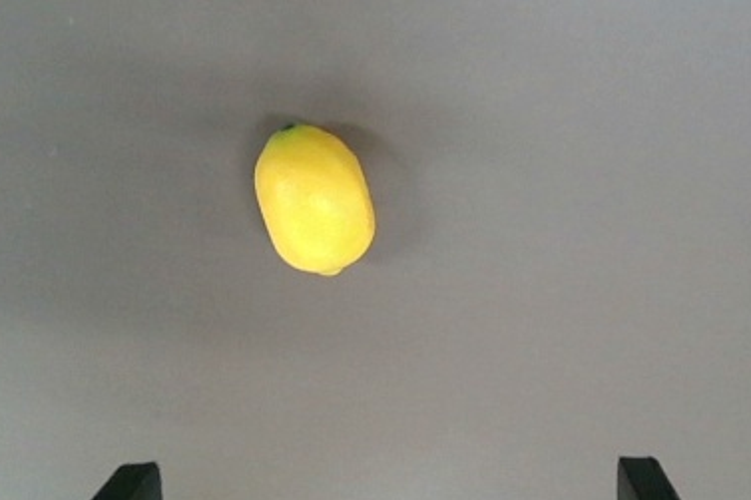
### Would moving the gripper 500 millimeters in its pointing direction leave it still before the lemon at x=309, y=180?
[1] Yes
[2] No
2

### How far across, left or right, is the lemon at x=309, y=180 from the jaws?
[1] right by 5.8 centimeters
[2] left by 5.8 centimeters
2

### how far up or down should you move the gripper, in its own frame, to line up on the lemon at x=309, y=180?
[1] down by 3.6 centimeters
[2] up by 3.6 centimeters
2

